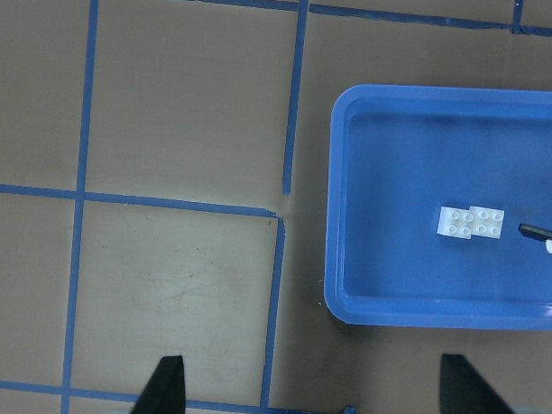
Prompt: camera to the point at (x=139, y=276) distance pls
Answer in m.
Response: 0.503 m.

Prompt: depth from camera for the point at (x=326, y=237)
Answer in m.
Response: 0.493 m.

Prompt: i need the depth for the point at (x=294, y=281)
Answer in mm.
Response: 499 mm.

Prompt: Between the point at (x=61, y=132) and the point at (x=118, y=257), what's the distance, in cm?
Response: 16.2 cm.

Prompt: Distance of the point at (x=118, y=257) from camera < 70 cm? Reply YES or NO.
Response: YES.

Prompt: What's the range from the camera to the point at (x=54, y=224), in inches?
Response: 19.8 in.

